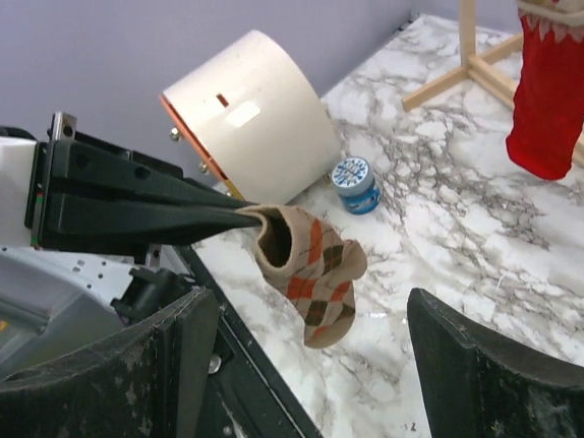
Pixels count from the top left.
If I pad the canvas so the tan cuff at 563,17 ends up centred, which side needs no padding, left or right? Left.
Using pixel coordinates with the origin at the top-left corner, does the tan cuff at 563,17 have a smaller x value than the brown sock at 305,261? No.
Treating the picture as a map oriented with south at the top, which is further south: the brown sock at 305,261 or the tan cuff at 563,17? The tan cuff.
